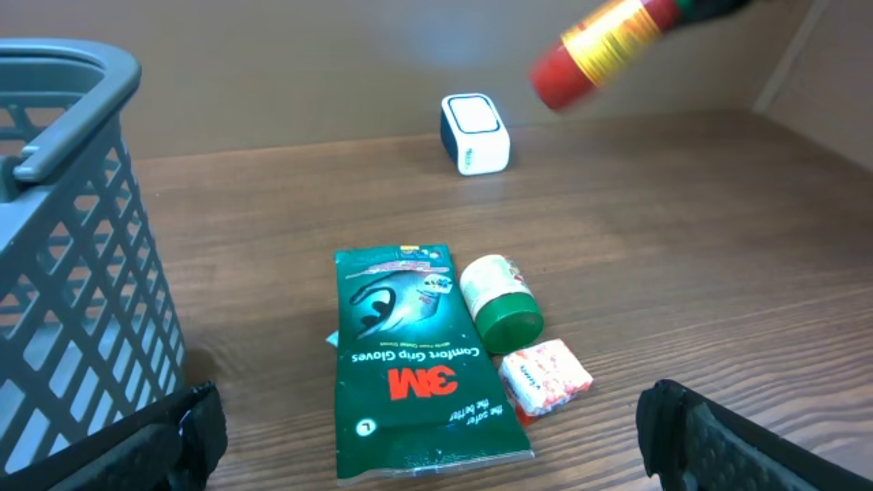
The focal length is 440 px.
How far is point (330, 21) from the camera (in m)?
0.647
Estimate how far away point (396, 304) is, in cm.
43.9
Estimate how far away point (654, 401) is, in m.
0.094
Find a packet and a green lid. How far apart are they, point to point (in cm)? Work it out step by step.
Packet: at (426, 416), depth ~ 33.8 cm
Green lid: at (510, 318), depth ~ 41.8 cm
Gap across the image ~ 10.0 cm
Depth gap = 41.8 - 33.8 = 8.0 cm
Distance = sqrt(gap across the image**2 + depth gap**2) = sqrt(10.0**2 + 8.0**2) = 12.8 cm
